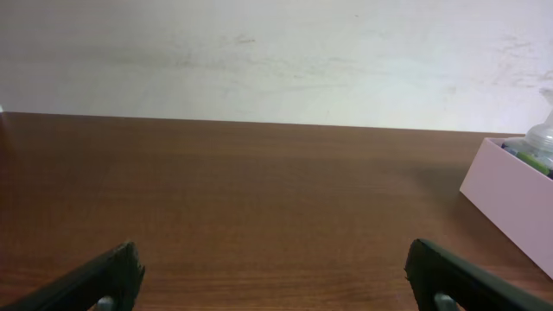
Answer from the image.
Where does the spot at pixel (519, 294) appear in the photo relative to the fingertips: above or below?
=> below
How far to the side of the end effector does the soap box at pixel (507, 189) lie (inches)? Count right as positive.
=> 11.7
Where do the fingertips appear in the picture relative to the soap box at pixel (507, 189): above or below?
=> below
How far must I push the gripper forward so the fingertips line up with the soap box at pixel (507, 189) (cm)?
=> 23.1
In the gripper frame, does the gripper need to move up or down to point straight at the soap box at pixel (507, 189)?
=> down
